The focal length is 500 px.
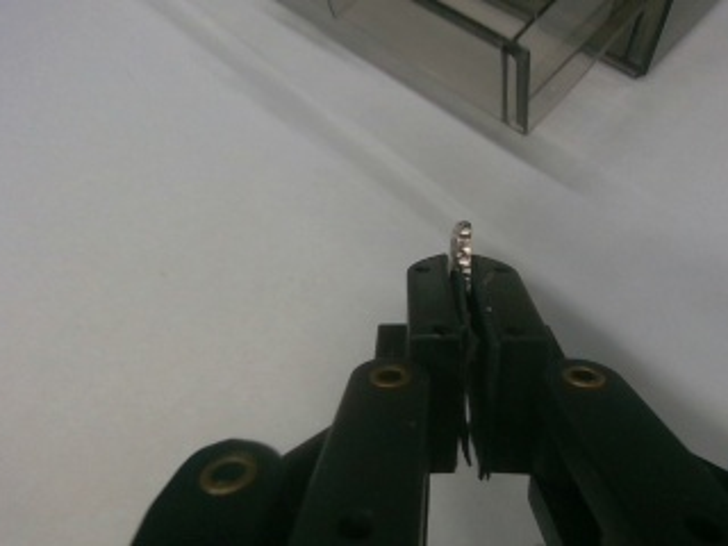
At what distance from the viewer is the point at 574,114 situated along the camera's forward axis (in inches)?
6.70

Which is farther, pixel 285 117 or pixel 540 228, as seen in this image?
pixel 285 117

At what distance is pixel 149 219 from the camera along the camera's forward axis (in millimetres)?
192

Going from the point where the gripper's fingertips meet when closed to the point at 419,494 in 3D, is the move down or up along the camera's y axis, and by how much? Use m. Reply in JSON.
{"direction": "down", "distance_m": 0.017}

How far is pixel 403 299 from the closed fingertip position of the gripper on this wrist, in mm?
46

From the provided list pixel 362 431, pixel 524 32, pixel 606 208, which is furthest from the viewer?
pixel 606 208

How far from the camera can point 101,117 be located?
0.727 ft

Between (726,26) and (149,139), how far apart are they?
0.228 meters

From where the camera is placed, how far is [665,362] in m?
0.131

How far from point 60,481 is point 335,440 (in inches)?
5.45

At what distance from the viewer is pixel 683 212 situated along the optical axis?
147 mm

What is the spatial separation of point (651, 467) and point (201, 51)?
23.6 cm

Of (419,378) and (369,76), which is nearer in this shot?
(419,378)

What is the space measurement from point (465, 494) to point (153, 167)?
0.166 m

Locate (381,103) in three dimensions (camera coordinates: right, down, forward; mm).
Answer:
(7, -66, 191)

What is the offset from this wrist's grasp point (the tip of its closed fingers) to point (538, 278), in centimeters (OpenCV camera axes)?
(3.5, -0.5, 3.8)

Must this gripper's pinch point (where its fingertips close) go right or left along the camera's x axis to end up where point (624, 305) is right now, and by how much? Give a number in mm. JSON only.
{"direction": "right", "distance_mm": 58}

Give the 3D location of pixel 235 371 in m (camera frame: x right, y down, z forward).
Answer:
(-0.040, 0.031, 0.160)

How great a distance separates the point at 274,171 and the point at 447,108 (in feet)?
0.227

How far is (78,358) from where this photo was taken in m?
0.175

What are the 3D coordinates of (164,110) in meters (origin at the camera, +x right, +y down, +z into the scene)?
(-0.083, -0.068, 0.215)

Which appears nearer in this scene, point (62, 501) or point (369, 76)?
point (62, 501)

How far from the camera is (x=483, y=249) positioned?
0.157 meters

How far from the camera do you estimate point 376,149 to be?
183 mm

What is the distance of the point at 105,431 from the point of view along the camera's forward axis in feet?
0.530

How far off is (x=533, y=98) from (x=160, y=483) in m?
0.151

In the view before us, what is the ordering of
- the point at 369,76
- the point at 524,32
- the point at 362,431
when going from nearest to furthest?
the point at 362,431 → the point at 524,32 → the point at 369,76
